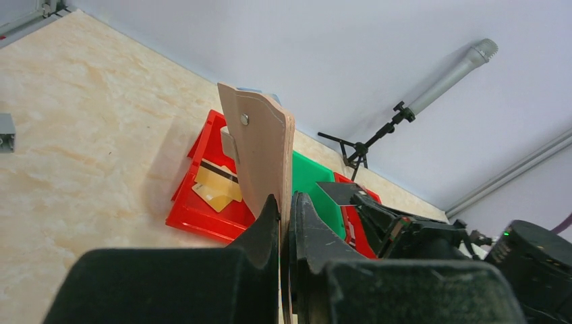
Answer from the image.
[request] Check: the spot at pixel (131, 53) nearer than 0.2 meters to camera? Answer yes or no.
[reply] no
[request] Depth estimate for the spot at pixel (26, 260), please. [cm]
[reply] Roughly 26.3 centimeters from the viewpoint.
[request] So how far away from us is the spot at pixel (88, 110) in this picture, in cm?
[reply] It's roughly 40.5 centimeters from the lens.
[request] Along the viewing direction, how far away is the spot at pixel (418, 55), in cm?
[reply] Estimated at 63.8 centimeters.
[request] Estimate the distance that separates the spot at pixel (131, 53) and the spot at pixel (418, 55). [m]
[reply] Looks like 0.588 meters.
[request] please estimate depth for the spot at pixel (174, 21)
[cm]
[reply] The spot at pixel (174, 21) sits about 57.6 centimeters away.
